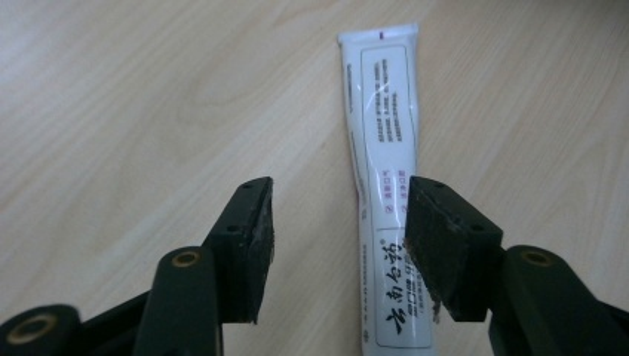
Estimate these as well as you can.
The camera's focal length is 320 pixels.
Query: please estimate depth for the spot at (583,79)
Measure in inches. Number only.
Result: 7.8
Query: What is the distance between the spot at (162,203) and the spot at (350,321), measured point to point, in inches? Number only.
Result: 4.3
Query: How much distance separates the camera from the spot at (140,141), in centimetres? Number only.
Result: 17.2
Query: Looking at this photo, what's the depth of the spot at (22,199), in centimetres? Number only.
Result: 16.0
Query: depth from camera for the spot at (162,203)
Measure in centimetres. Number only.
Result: 16.3
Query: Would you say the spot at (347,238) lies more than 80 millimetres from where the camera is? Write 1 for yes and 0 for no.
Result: 1
